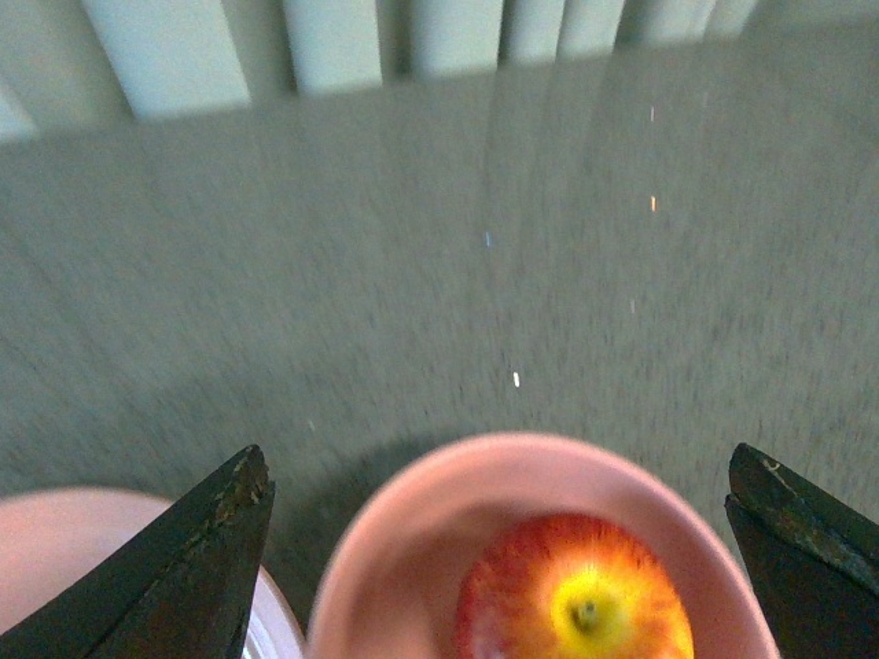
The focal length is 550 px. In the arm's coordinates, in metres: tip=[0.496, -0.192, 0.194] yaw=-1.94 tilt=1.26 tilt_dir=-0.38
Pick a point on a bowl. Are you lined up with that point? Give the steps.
Bowl: at (386, 600)
Spot straight below the gripper: (448, 601)
Gap right in the picture ≈ -0.019 m
Gap up in the picture ≈ 0.009 m
Picture right, in the arm's axes = (cos(yaw), sin(yaw)) = (cos(-1.94), sin(-1.94)) = (-0.361, -0.933)
Picture up, in the arm's axes = (-sin(yaw), cos(yaw)) = (0.933, -0.361)
Move = gap right × picture right + gap up × picture up = -0.019 × (-0.361, -0.933) + 0.009 × (0.933, -0.361) = (0.015, 0.014) m
New position = tip + move = (0.496, -0.192) + (0.015, 0.014) = (0.511, -0.178) m
Length of the move = √(0.015² + 0.014²) = 0.021 m
Lined up (within 0.02 m)? 0.021 ≥ 0.02, so no
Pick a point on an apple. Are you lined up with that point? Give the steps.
Apple: at (566, 586)
Spot straight below the gripper: (448, 601)
Gap right in the picture ≈ 0.032 m
Gap up in the picture ≈ 0.000 m
Picture right, in the arm's axes = (cos(yaw), sin(yaw)) = (cos(-1.94), sin(-1.94)) = (-0.361, -0.933)
Picture up, in the arm's axes = (-sin(yaw), cos(yaw)) = (0.933, -0.361)
Move = gap right × picture right + gap up × picture up = 0.032 × (-0.361, -0.933) + 0.000 × (0.933, -0.361) = (-0.012, -0.030) m
New position = tip + move = (0.496, -0.192) + (-0.012, -0.030) = (0.484, -0.222) m
Length of the move = √((-0.012)² + (-0.030)²) = 0.032 m
Lined up (within 0.02 m)? 0.032 ≥ 0.02, so no
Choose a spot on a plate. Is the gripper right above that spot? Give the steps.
Plate: at (56, 532)
Spot straight below the gripper: (448, 601)
Gap right in the picture ≈ -0.139 m
Gap up in the picture ≈ 0.026 m
Picture right, in the arm's axes = (cos(yaw), sin(yaw)) = (cos(-1.94), sin(-1.94)) = (-0.361, -0.933)
Picture up, in the arm's axes = (-sin(yaw), cos(yaw)) = (0.933, -0.361)
Move = gap right × picture right + gap up × picture up = -0.139 × (-0.361, -0.933) + 0.026 × (0.933, -0.361) = (0.074, 0.120) m
New position = tip + move = (0.496, -0.192) + (0.074, 0.120) = (0.570, -0.072) m
Length of the move = √(0.074² + 0.120²) = 0.141 m
Lined up (within 0.02 m)? 0.141 ≥ 0.02, so no
